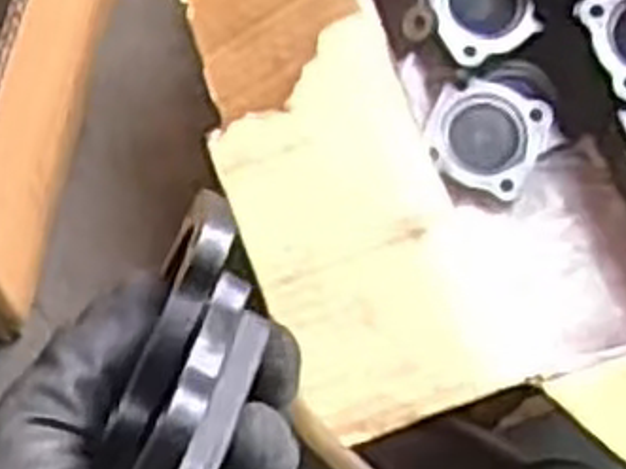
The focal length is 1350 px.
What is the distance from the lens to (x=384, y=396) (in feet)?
2.105

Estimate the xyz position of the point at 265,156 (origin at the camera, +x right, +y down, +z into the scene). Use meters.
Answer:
(-0.023, -0.038, 0.666)

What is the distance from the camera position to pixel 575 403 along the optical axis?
620mm

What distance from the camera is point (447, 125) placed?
82.0 cm

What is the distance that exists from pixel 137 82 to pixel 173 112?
0.034 metres

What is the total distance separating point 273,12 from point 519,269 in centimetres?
21.8

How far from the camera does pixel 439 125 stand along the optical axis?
0.822m

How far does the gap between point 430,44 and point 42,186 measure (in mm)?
249

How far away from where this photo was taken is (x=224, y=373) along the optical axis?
0.331 metres

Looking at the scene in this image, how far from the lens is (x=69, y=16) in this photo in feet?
2.292

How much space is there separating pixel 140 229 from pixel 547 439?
270 millimetres

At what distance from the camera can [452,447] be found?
2.556 feet

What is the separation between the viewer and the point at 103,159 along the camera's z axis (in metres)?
0.834

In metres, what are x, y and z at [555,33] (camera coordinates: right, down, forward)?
(0.148, -0.123, 0.835)

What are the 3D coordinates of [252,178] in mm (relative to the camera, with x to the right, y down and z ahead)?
(-30, -27, 664)

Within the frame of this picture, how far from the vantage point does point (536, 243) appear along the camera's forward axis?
31.69 inches

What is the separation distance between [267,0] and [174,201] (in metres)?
0.155
